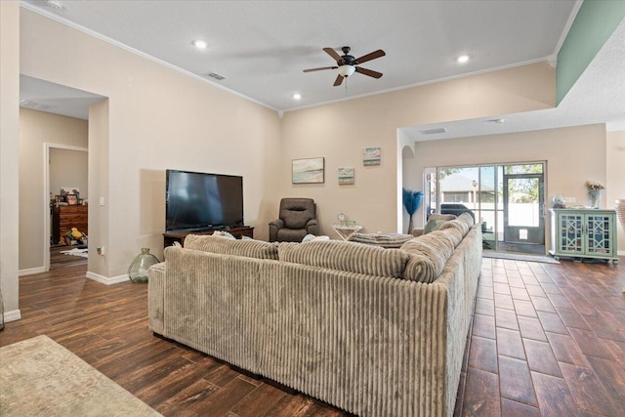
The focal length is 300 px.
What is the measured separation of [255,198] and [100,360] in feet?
14.0

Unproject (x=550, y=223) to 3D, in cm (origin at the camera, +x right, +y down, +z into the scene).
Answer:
(447, 28, 555)

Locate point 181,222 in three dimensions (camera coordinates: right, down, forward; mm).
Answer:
(-1915, 199, 4305)

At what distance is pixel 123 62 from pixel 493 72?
17.7 ft

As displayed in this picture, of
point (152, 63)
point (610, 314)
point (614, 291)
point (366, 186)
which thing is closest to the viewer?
point (610, 314)

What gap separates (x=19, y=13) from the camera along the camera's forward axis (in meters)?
2.72

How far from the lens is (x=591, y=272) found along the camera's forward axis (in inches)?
170

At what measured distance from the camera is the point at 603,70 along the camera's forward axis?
3088mm

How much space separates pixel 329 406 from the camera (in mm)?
1546

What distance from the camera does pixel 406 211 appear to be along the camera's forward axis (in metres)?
6.79

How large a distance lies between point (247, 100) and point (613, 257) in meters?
6.91

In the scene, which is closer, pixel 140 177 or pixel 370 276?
pixel 370 276

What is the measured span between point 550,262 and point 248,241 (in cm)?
546

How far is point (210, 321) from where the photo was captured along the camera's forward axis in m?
1.96

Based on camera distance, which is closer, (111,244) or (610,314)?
(610,314)

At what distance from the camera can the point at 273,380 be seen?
1708 millimetres

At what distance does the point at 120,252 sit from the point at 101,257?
10.8 inches

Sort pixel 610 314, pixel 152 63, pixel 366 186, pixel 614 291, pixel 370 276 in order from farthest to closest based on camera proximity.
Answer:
pixel 366 186, pixel 152 63, pixel 614 291, pixel 610 314, pixel 370 276

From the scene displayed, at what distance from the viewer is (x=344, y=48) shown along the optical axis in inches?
154

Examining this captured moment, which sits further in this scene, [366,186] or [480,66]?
[366,186]

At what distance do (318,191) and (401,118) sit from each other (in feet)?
7.11

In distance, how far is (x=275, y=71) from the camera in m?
4.70

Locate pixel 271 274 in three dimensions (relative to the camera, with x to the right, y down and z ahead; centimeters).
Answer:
(-23, 38, 168)
